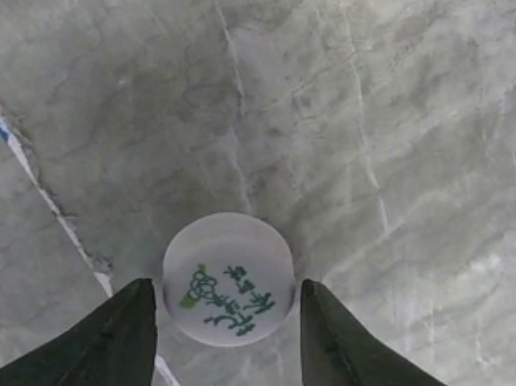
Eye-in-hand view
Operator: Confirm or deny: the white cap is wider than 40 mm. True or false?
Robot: False
